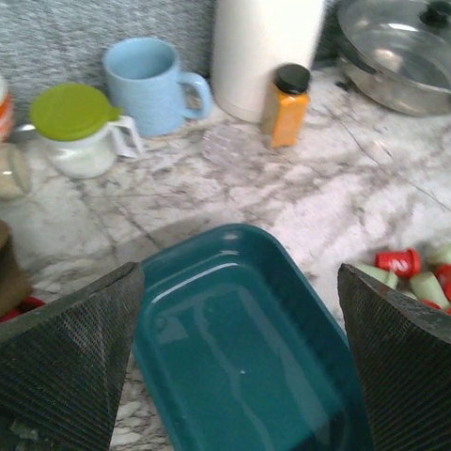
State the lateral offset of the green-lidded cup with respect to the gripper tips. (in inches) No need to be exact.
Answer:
7 inches to the left
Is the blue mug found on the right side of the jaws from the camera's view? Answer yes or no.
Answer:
no
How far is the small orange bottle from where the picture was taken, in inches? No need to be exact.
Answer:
~17 inches
